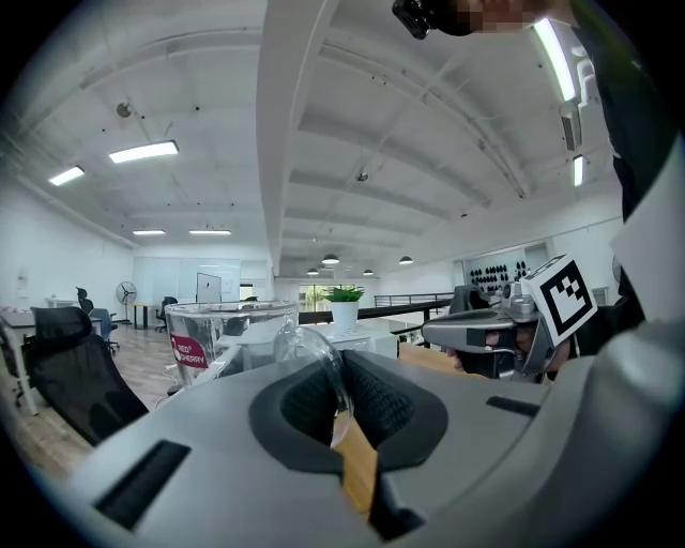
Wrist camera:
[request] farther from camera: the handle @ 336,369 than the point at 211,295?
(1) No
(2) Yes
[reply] 1
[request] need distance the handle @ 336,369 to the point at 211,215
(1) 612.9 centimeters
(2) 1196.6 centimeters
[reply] 1
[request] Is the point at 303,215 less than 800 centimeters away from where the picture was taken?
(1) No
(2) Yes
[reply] 2
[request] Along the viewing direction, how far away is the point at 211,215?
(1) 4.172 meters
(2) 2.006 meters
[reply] 1
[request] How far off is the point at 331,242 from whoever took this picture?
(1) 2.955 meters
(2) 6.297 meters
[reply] 2
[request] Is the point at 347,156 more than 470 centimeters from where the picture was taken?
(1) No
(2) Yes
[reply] 1
